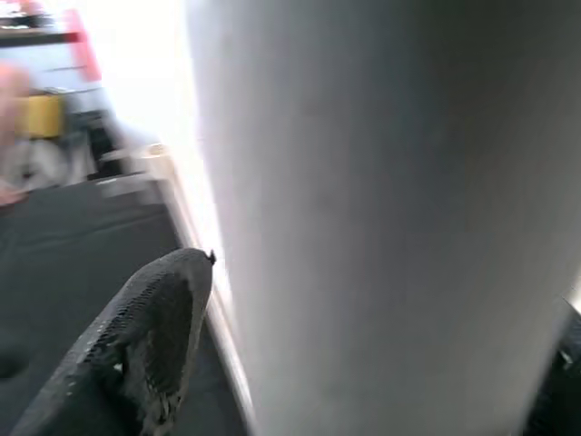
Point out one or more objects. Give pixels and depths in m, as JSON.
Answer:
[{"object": "leg", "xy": [391, 219], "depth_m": 0.037}]

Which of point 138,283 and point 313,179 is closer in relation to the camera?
point 313,179

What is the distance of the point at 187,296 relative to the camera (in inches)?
2.92

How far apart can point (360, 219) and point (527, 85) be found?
0.75 inches

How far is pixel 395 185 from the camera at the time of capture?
3.5 centimetres

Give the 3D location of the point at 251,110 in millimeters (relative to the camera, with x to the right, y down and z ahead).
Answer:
(-9, -21, 70)

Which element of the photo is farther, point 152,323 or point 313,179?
point 152,323

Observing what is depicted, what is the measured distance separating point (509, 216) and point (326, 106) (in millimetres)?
24

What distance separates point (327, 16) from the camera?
0.098ft

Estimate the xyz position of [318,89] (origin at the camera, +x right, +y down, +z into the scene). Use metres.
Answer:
(0.002, -0.012, 0.033)

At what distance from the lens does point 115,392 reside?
0.188ft

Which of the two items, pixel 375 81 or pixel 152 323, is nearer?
pixel 375 81

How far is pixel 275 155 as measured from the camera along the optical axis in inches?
2.69

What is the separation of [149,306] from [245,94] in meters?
0.04

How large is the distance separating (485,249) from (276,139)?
3.9 cm

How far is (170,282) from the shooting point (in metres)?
0.07

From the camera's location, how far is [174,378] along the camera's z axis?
69mm

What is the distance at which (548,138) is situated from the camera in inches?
1.39
